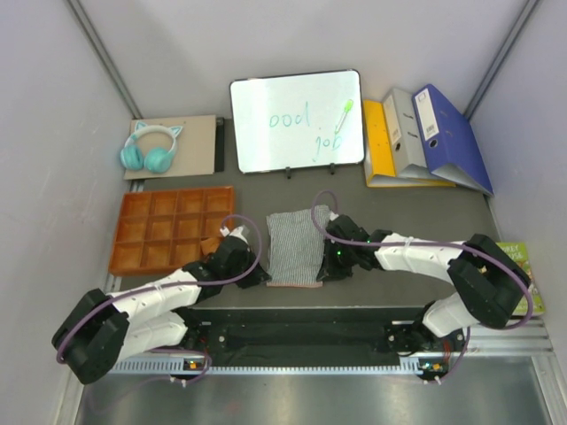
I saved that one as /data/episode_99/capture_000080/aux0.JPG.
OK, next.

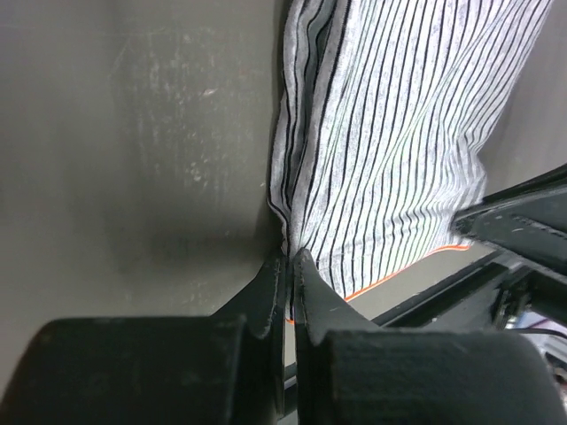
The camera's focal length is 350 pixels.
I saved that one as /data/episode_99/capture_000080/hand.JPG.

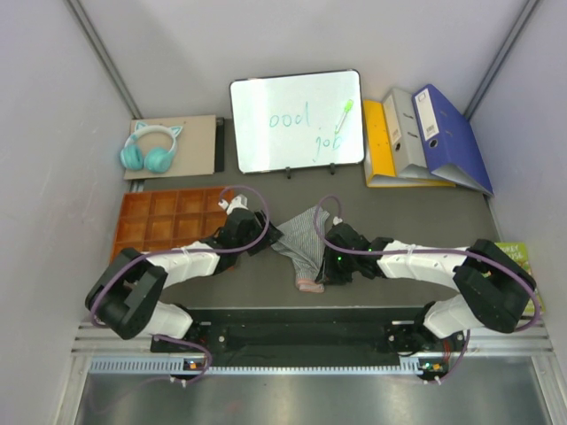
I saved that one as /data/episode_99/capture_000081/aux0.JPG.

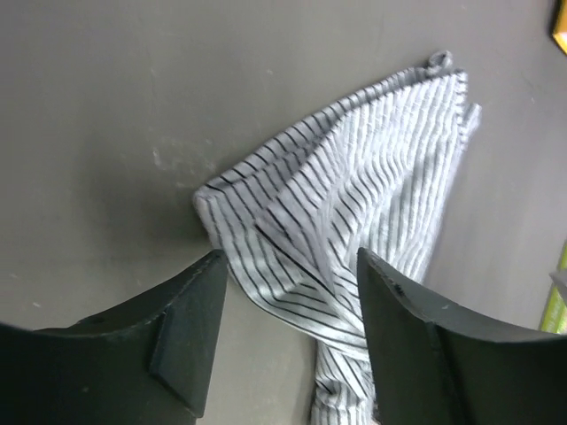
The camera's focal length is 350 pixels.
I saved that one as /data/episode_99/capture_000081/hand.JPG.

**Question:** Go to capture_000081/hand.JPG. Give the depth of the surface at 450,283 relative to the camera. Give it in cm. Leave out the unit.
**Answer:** 32

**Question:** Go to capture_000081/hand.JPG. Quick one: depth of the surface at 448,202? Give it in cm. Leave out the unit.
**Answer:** 28

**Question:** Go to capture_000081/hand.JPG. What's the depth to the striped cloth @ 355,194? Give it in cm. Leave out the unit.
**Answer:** 19

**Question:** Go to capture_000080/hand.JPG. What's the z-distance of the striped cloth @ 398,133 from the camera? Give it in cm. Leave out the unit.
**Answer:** 16

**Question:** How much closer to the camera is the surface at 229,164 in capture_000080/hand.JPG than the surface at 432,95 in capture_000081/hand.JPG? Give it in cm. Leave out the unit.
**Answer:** 9

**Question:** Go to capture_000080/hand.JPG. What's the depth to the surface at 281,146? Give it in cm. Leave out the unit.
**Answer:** 13

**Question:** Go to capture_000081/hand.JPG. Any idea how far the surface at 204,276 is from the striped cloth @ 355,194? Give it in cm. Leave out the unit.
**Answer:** 10

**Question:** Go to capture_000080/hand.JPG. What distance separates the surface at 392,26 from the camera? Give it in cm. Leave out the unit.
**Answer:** 14

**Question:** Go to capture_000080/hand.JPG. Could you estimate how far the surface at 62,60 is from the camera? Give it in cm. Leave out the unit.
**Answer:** 9

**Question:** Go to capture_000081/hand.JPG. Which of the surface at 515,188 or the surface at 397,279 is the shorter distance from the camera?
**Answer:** surface at 397,279

